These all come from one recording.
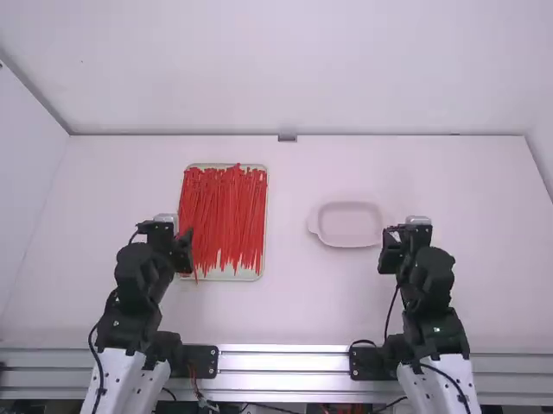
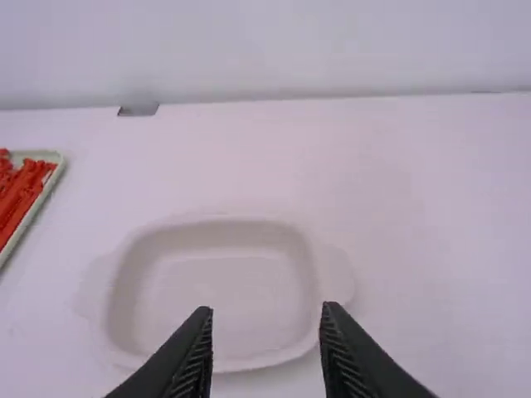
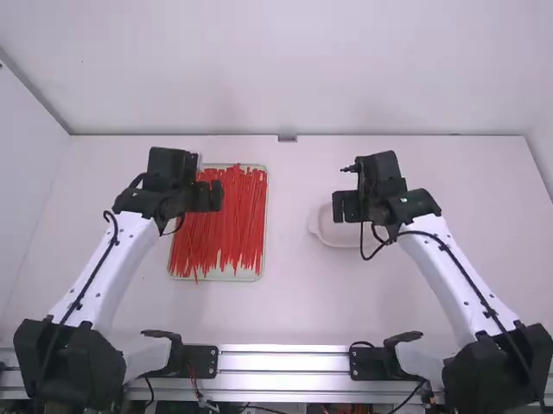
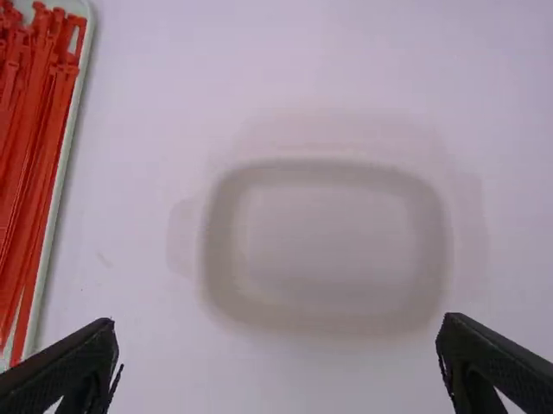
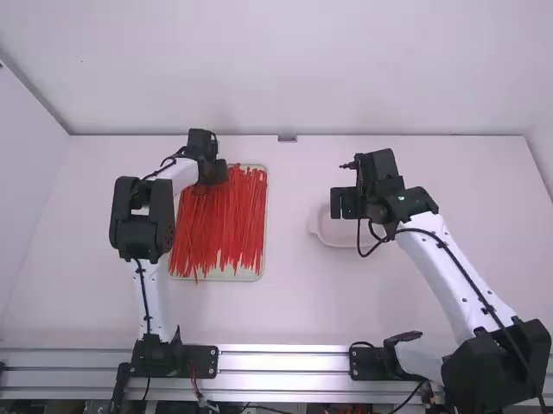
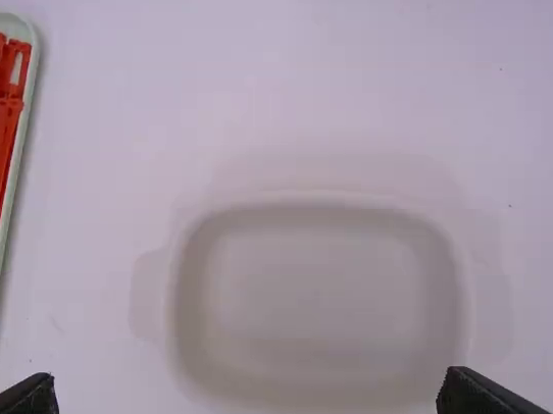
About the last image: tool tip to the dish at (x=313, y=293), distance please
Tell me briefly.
It's 20.3 cm.
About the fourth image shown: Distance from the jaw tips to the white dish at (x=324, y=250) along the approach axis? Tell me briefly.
I'd say 17.7 cm.
